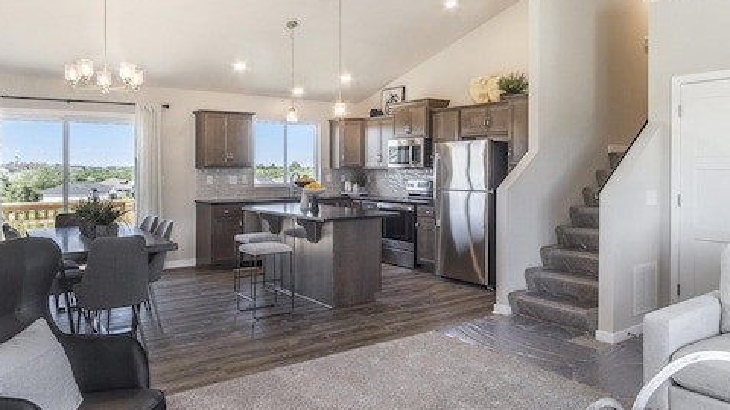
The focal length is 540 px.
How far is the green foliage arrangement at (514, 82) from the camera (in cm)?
645.7
